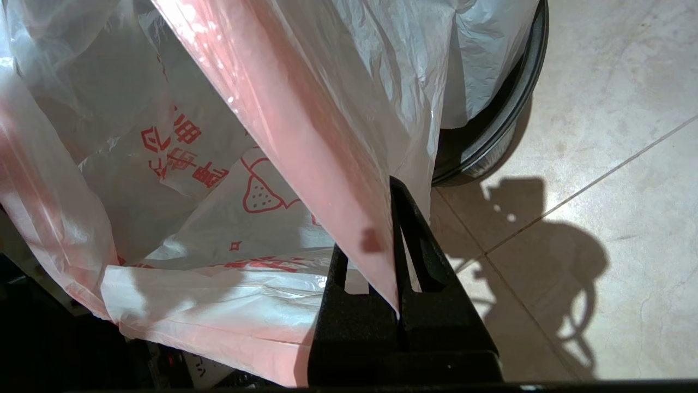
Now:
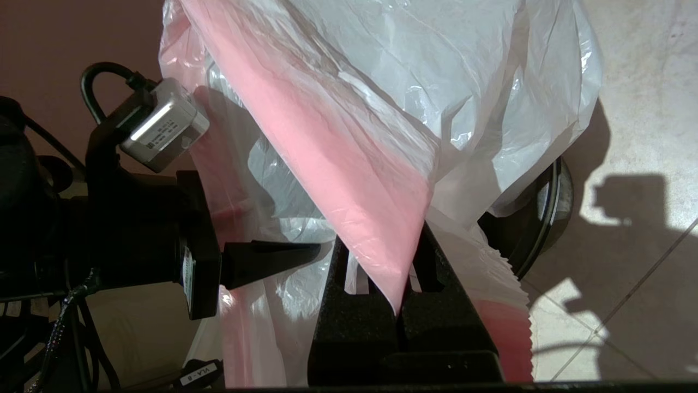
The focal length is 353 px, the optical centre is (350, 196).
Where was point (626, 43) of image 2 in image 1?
[606, 18]
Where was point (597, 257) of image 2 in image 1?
[510, 195]
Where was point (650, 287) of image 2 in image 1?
[538, 227]
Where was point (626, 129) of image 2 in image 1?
[574, 95]
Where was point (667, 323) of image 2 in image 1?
[538, 256]
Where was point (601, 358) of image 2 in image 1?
[482, 274]
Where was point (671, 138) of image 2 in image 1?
[602, 113]
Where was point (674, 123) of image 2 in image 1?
[610, 101]
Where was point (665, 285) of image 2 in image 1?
[549, 227]
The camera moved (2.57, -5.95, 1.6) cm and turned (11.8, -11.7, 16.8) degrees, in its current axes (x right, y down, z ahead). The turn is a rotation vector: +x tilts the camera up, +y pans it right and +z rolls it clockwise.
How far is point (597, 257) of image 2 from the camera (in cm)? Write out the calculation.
Same point in image 1: (510, 195)
Lens distortion: small
Without the rotation = (510, 195) rotated by (-11.8, 11.7, -16.8) degrees = (611, 208)
Shift in y = 208 - 257 = -49 px
Pixels from centre = 208 - 196 = 12 px
Depth = (focal length * move down - pixels from centre * move ahead) / shift = (353 * (-5.95) - 12 * 1.6) / (-49) = (-2100.35 - 19.2) / (-49) = -2119.55 / (-49) = 43.3 cm
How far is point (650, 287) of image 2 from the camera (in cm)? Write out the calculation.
Same point in image 1: (538, 227)
Lens distortion: small
Without the rotation = (538, 227) rotated by (-11.8, 11.7, -16.8) degrees = (662, 233)
Shift in y = 233 - 287 = -54 px
Pixels from centre = 233 - 196 = 37 px
Depth = (focal length * move down - pixels from centre * move ahead) / shift = (353 * (-5.95) - 37 * 1.6) / (-54) = (-2100.35 - 59.2) / (-54) = -2159.55 / (-54) = 40.0 cm
